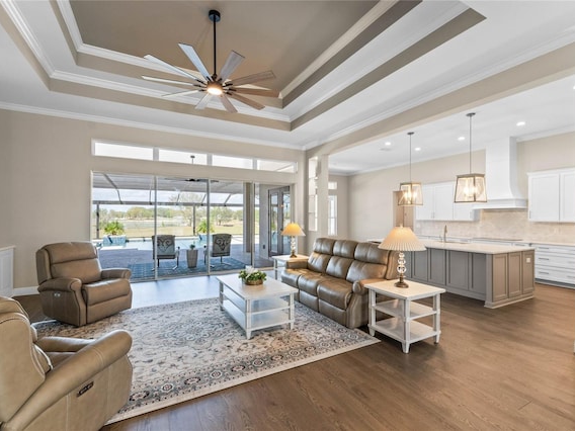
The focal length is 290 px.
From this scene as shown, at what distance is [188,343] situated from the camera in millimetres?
3111

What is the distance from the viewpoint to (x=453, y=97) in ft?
12.9

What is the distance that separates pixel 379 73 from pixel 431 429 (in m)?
3.87

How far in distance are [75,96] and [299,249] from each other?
5426 mm

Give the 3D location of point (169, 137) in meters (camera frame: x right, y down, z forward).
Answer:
(-2.45, -1.63, 6.03)

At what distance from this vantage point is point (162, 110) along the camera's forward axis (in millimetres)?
5064

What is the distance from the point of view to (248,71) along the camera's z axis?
456cm

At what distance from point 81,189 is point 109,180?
541 mm

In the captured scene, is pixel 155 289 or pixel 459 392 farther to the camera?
pixel 155 289

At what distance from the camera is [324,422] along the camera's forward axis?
196 centimetres

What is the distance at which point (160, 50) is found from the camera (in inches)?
158

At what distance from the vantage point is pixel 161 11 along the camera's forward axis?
3.26 meters

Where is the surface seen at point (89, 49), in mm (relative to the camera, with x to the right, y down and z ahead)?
(-2755, -2320, 4052)

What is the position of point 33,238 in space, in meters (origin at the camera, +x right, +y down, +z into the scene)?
(-4.36, 0.39, 5.01)

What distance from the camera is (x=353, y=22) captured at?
134 inches

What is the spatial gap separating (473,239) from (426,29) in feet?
20.1

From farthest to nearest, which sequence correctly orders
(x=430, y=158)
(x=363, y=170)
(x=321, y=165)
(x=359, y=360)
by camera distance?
(x=363, y=170)
(x=430, y=158)
(x=321, y=165)
(x=359, y=360)

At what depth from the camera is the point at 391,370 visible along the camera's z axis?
8.51 ft

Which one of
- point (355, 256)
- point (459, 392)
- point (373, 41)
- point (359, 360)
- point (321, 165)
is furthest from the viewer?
point (321, 165)

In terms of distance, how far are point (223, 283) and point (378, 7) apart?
374 centimetres

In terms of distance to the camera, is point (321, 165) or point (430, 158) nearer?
point (321, 165)

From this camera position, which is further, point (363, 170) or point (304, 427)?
point (363, 170)

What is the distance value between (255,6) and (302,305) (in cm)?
387
